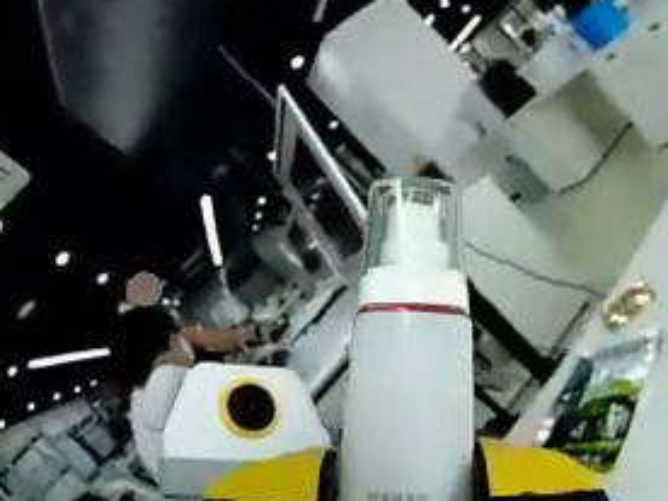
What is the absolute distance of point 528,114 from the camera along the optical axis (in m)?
3.434

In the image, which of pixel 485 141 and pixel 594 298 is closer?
pixel 594 298

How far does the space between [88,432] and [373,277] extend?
609.6 cm

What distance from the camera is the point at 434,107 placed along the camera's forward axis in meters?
4.552

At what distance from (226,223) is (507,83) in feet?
10.373

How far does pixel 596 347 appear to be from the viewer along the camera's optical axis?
0.468 metres

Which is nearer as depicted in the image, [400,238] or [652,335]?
[400,238]

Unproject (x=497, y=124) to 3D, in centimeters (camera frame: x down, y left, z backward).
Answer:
(-101.5, -130.2, -388.6)

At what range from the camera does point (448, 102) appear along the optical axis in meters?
4.557

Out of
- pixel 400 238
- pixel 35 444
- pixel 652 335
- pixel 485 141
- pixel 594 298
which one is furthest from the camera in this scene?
pixel 35 444

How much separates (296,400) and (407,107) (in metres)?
4.599

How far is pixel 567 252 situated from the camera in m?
2.748

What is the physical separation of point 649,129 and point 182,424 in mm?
3224

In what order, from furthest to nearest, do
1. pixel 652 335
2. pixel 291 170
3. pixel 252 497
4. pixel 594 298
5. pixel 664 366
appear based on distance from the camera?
pixel 594 298
pixel 291 170
pixel 652 335
pixel 664 366
pixel 252 497

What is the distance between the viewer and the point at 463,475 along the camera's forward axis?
0.317ft

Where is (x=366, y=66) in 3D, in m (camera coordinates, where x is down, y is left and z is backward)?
(-1.729, -0.282, -4.604)

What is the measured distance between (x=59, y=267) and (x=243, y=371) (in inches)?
193.02

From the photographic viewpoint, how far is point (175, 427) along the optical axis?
0.666 feet

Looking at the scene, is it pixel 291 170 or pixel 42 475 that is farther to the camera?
pixel 42 475

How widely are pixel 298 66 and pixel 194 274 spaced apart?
2464 mm

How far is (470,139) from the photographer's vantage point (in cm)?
451.9

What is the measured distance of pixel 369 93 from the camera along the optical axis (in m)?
4.652

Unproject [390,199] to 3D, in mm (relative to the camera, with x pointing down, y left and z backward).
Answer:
(-13, -14, -129)
